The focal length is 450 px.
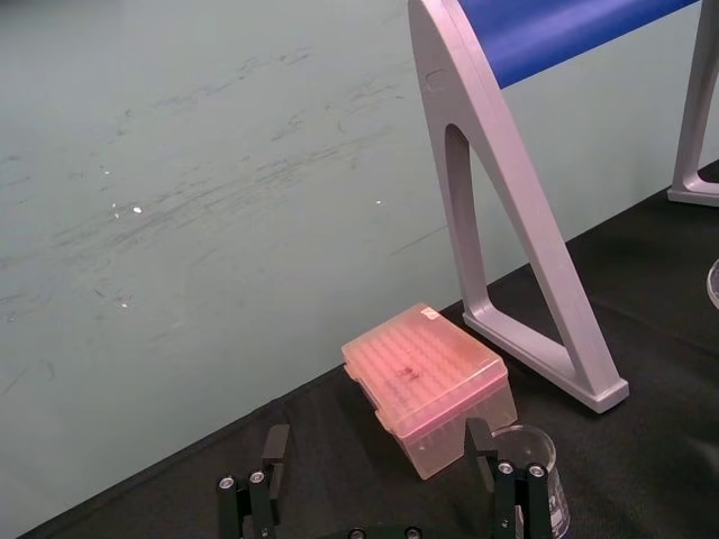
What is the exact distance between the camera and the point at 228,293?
68.3 centimetres

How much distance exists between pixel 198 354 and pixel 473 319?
1.569ft

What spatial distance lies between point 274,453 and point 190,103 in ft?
1.82

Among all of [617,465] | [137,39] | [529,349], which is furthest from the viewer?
[137,39]

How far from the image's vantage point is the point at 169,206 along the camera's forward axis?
62.0 cm

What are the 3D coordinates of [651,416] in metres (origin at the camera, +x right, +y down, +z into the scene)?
(0.167, 0.085, 0.256)

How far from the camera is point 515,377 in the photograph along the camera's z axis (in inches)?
13.13

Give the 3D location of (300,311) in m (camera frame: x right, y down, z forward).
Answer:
(-0.102, 0.068, 0.727)

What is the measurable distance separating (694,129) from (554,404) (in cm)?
28.4

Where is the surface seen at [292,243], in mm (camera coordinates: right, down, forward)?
(-109, -41, 688)

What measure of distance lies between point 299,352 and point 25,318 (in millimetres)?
392

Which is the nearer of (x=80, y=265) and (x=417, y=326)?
(x=417, y=326)

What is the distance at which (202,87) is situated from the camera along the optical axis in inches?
23.24

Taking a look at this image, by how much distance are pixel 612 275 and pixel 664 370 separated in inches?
4.76

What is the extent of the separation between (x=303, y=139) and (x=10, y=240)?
41.0 centimetres

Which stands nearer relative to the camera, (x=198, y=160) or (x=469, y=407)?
(x=469, y=407)

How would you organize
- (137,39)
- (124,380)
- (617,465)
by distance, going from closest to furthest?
(617,465) < (137,39) < (124,380)

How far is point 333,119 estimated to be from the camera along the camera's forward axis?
65.4 centimetres

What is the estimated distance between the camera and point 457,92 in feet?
0.88

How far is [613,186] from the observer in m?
0.85

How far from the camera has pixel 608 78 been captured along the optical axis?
0.76m

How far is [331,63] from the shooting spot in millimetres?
630

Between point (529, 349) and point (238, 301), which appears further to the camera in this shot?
point (238, 301)
